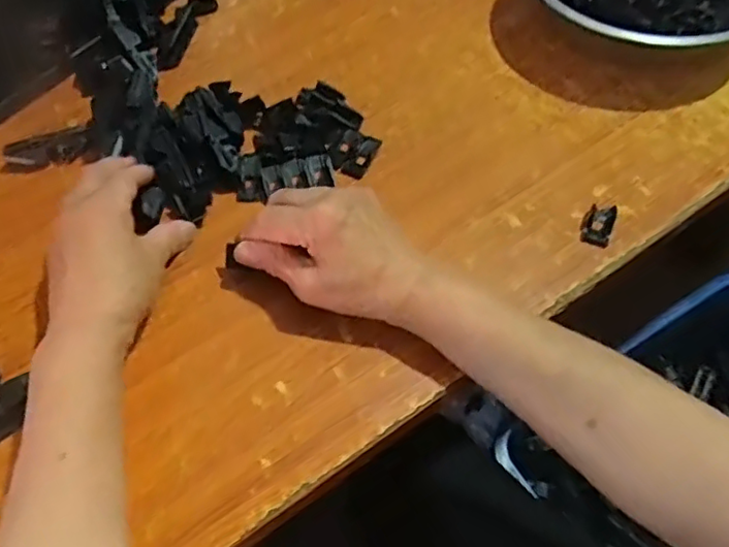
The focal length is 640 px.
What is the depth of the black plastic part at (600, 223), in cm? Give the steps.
Opposite edges: (612, 205), (599, 247)
Actual size ≈ 3.2 cm
Size in the image = √((612 - 599)² + (247 - 205)²) = 44 px
Distance = focal length × actual size / size in the image = 640 × 3.2 / 44 = 46.5 cm
